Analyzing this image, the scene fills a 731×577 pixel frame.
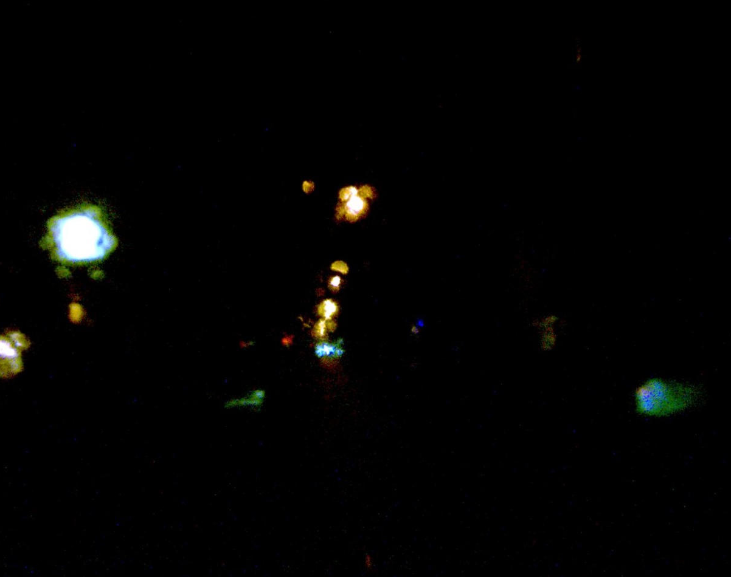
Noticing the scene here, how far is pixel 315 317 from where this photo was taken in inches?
2273

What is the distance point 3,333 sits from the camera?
931 centimetres

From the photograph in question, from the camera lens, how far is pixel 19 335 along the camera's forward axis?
9480mm

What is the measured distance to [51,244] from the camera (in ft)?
33.8

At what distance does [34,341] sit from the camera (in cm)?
983

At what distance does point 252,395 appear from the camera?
12931 mm
